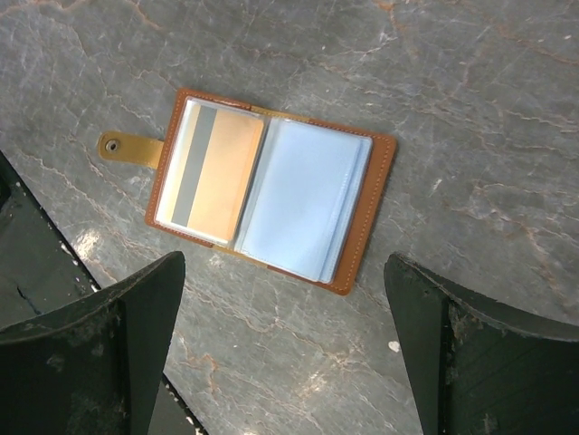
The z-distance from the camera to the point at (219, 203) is 10 inches.
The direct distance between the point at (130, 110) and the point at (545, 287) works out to 12 inches.
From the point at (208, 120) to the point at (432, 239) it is 7 inches.
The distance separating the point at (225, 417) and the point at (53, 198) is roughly 9 inches.
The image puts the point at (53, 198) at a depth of 12 inches.
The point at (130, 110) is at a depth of 11 inches.
